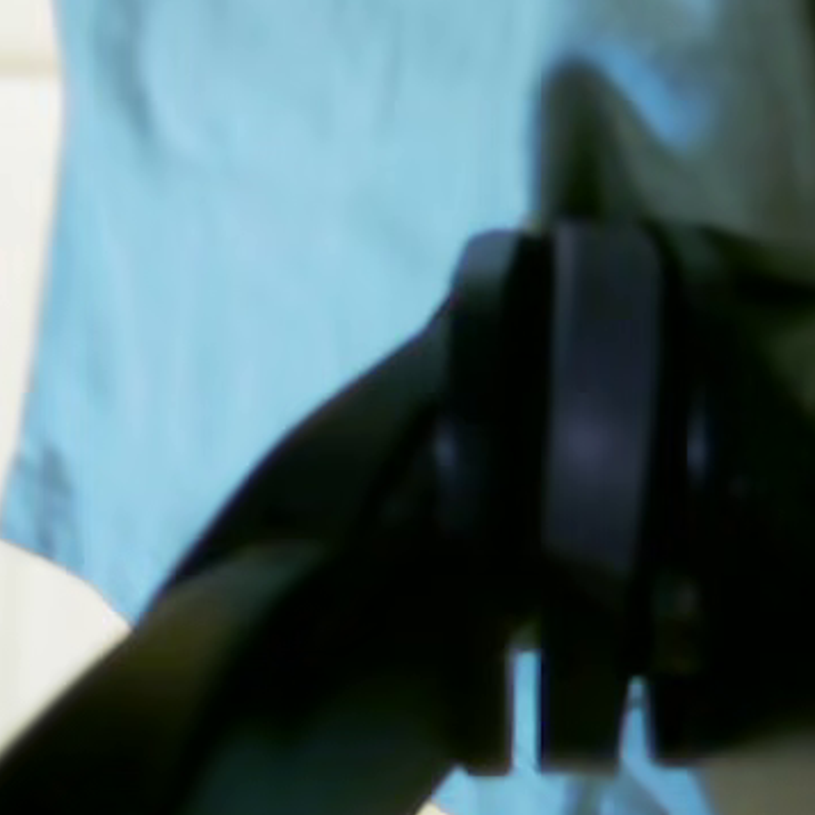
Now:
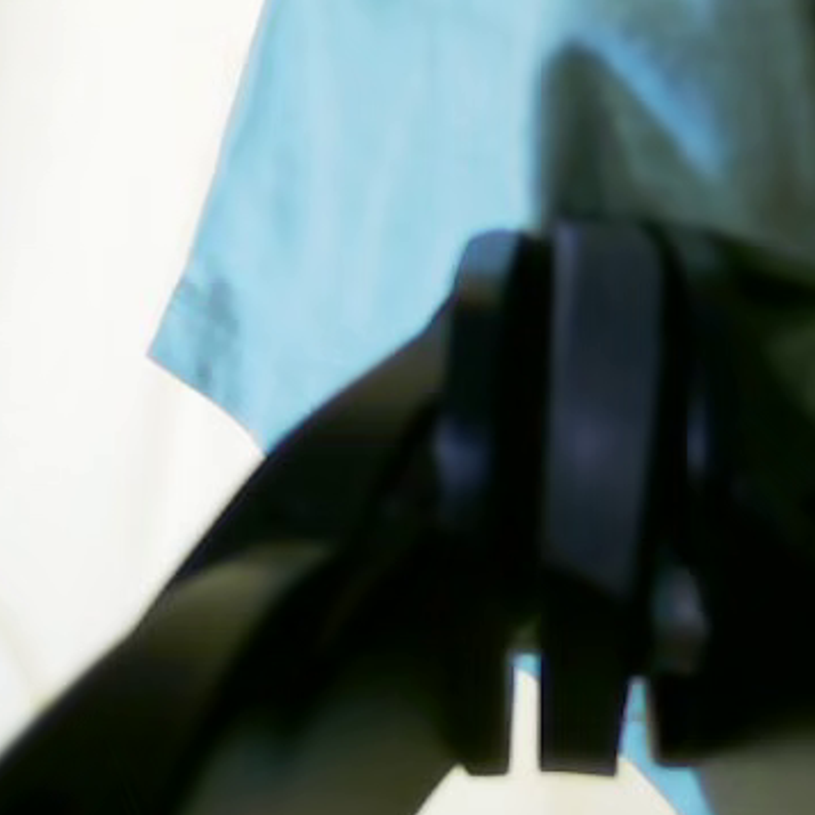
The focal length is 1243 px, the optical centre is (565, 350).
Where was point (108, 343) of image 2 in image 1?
out of view
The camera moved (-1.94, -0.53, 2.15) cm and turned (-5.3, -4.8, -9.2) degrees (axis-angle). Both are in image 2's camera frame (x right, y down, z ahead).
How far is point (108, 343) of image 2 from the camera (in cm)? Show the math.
Same point in image 1: out of view, so can't triangulate
Estimated depth ≈ 33.9 cm
